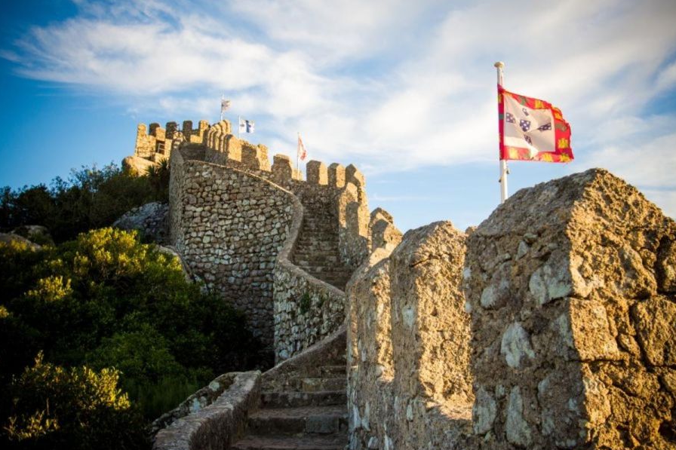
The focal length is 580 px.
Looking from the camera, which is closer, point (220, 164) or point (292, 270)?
point (292, 270)

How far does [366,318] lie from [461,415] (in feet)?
7.19

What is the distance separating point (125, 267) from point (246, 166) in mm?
6452

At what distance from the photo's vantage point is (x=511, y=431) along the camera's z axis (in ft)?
7.19

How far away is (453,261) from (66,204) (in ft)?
67.3

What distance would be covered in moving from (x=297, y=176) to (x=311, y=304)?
31.5 feet

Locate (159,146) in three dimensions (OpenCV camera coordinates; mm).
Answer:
(-12206, -5365, 40069)

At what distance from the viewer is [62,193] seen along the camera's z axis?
72.9 ft

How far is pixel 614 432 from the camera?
1873mm

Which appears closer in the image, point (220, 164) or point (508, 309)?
point (508, 309)

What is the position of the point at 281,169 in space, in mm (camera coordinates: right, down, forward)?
(-1776, -1763, 18457)

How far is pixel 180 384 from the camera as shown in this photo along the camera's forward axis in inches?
396

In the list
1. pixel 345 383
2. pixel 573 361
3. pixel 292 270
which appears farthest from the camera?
pixel 292 270

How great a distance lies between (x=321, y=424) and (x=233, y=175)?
1131cm

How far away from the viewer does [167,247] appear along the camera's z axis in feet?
54.6

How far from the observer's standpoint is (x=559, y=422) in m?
1.95

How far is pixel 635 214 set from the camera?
7.05 feet

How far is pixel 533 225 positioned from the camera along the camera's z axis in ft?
7.24

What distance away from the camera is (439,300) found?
140 inches

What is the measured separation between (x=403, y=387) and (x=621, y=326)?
1964 millimetres

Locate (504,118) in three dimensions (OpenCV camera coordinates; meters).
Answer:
(2.54, -1.63, 8.89)

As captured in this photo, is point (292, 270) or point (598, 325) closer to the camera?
point (598, 325)

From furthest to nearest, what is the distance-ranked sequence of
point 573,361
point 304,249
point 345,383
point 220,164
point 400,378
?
point 220,164
point 304,249
point 345,383
point 400,378
point 573,361
